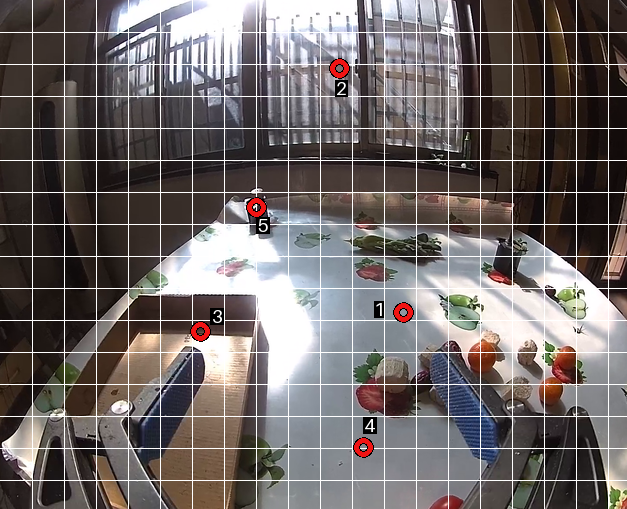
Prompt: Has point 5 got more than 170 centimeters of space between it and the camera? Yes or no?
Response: No

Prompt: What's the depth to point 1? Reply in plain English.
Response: Approximately 36.4 centimeters.

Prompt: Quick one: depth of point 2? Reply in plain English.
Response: Its depth is about 122.0 centimeters.

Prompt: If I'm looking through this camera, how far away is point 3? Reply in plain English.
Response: I'd say 33.4 centimeters.

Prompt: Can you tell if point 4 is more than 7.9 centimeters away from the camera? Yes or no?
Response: Yes

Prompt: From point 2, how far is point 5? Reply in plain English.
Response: They're about 108.0 centimeters apart.

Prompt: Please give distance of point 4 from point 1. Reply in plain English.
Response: approx 21.3 centimeters

